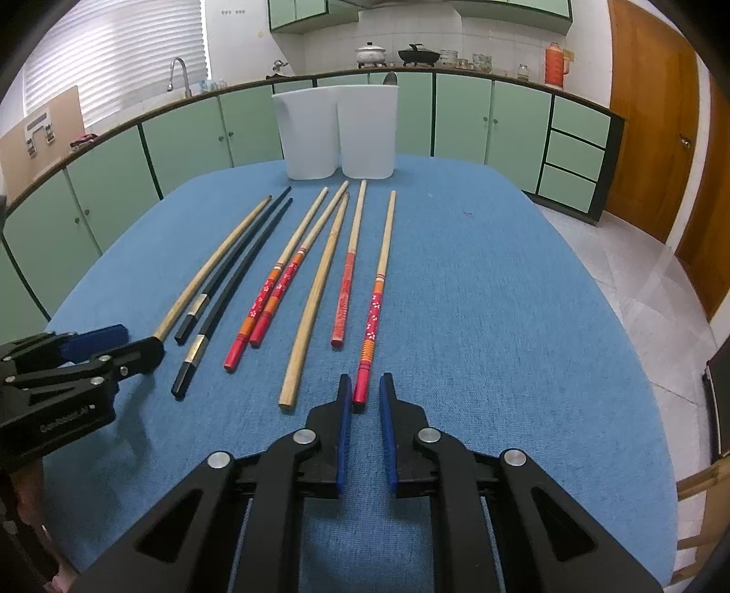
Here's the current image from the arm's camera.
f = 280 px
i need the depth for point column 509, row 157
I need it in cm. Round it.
136 centimetres.

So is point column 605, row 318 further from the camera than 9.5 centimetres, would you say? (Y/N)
Y.

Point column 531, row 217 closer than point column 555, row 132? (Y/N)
Y.

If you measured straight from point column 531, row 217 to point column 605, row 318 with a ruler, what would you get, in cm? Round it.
15 centimetres.

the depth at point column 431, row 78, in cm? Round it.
124 centimetres.

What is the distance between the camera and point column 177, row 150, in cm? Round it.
103 centimetres.

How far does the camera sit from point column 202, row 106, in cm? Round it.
101 centimetres.

